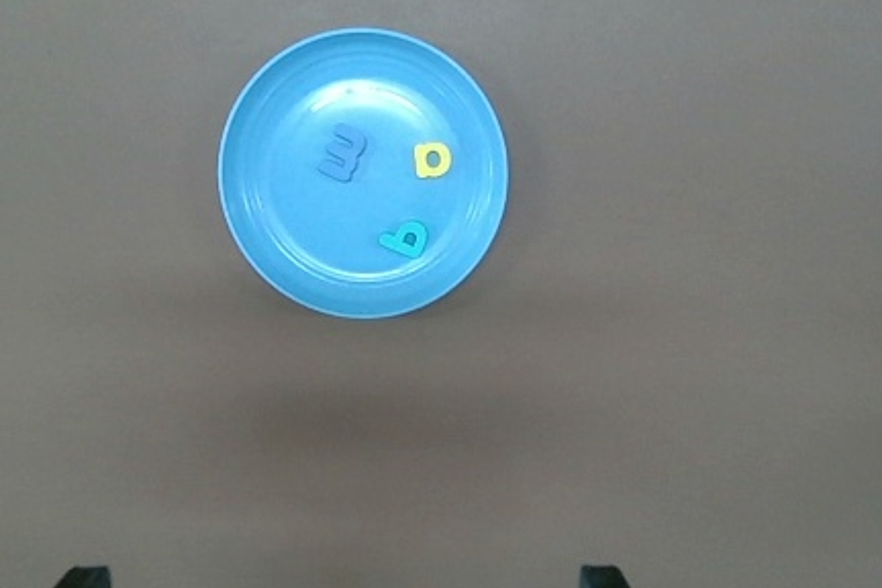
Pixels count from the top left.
Going 1000 millimetres along the direction the fingers point: short of the blue plate located at column 362, row 152 still? Write 1 for yes and 0 for no. Answer: 0
Is the gripper pointing at the blue plate located at column 362, row 152 tightly enough, meaning within 49 millimetres? Write 1 for yes and 0 for no. Answer: 0
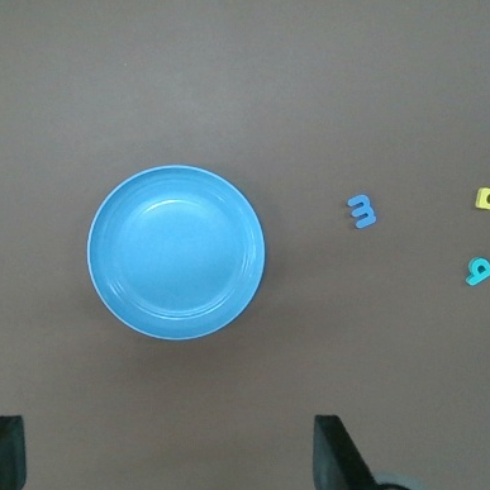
Going 700 millimetres along the direction the fingers point: short of the blue plate located at column 176, row 242 still? Write 1 for yes and 0 for no. Answer: 0
Is the gripper pointing at the blue plate located at column 176, row 242 tightly enough, meaning within 17 millimetres? Write 1 for yes and 0 for no. Answer: 0
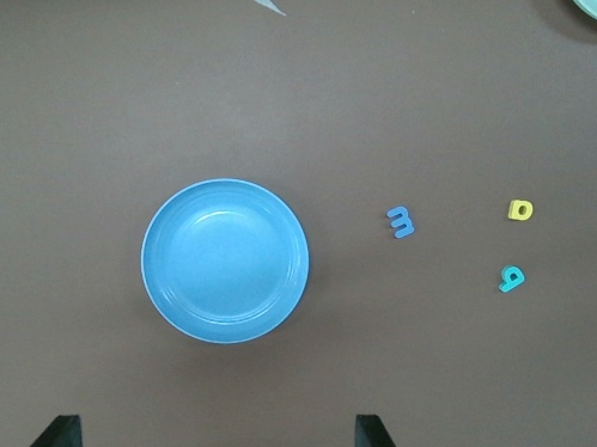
Going 700 millimetres along the direction the fingers point: short of the blue plate located at column 225, row 251 still? Write 1 for yes and 0 for no. Answer: 0
Is the gripper pointing at the blue plate located at column 225, row 251 tightly enough, meaning within 20 millimetres? Write 1 for yes and 0 for no. Answer: 0
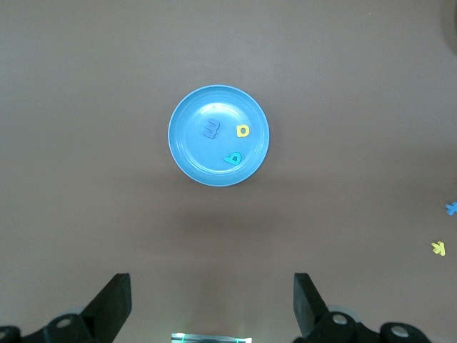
Going 300 millimetres along the direction the fingers point: short of the blue plate located at column 218, row 128 still? Write 1 for yes and 0 for no. Answer: 1
